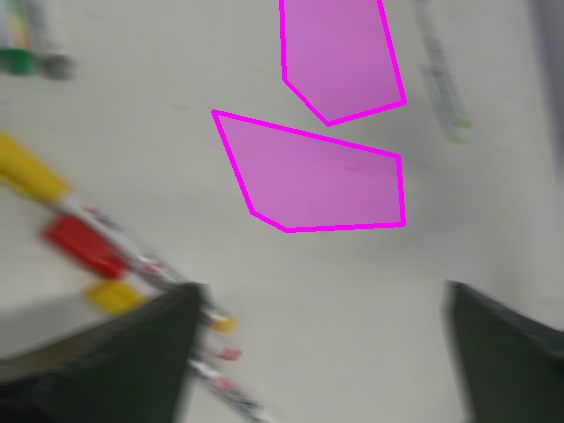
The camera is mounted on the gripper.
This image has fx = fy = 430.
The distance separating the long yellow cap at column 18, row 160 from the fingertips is 5.1 inches.
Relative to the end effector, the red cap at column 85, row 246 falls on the left.
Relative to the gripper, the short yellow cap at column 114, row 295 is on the left.
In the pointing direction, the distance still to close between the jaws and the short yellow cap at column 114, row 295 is 0.6 inches.
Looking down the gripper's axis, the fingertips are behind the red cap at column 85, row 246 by 1.1 inches.
